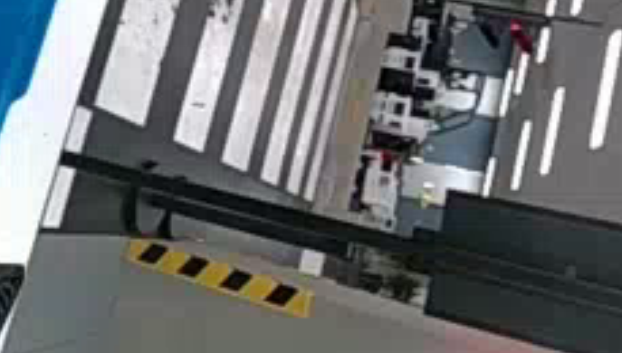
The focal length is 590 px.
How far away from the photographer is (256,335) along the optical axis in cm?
233.3

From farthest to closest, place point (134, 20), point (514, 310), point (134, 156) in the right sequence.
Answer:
point (134, 156) > point (134, 20) > point (514, 310)

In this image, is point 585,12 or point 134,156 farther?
point 585,12

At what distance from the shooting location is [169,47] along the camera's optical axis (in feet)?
7.79

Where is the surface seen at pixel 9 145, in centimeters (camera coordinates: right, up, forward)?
(-26.4, 2.6, 48.5)

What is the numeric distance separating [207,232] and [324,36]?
8.373 ft

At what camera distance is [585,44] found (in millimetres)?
7995

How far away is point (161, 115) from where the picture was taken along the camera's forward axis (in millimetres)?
2482

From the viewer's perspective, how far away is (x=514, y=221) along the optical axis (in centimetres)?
161.5

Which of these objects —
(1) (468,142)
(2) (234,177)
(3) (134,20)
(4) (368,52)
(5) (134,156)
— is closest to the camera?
(3) (134,20)

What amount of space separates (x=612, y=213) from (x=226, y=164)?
3.72 metres

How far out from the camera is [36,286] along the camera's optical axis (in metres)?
1.87

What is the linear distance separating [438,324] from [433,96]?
8259 mm

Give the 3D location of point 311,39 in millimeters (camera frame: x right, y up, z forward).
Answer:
(-11, 1132, 4821)

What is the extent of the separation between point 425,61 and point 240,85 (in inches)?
286.82

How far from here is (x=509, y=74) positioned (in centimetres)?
1074.4

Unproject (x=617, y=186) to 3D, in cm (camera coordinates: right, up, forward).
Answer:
(262.3, -6.0, 555.1)

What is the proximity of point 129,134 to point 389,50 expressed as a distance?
25.517 feet

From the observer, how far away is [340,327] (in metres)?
2.29

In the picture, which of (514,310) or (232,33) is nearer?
(514,310)

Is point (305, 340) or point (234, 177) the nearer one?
point (305, 340)

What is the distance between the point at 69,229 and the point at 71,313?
362 mm

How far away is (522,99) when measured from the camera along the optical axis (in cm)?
1055.5
